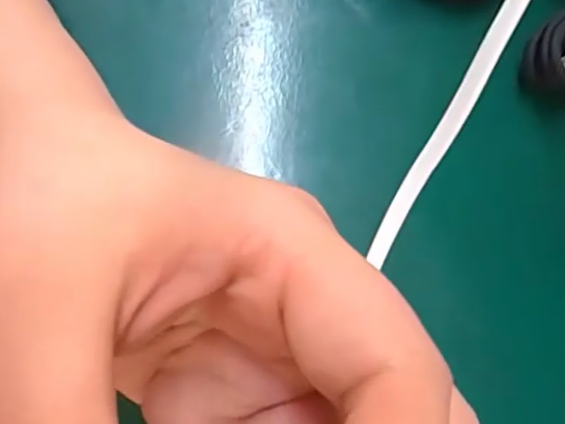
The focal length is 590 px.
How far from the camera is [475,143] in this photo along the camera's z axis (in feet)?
0.917

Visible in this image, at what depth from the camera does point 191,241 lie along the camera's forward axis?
10.0 cm

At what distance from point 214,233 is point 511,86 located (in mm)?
204

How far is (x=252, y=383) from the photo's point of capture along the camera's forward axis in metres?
0.117

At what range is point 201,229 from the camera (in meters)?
0.100

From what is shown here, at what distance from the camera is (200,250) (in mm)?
100

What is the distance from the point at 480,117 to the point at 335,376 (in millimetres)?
213

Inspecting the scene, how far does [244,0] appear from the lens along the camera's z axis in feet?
0.892

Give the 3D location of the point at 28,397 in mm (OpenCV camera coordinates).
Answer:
(-37, 27, 84)

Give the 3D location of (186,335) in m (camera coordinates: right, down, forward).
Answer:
(-0.021, 0.027, 0.127)

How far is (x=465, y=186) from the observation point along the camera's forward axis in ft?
0.957

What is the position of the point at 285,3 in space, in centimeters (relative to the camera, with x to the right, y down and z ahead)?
(0.1, -9.7, 27.3)

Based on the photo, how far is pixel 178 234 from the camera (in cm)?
10.0

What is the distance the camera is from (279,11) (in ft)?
0.895

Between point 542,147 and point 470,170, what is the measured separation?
0.108ft
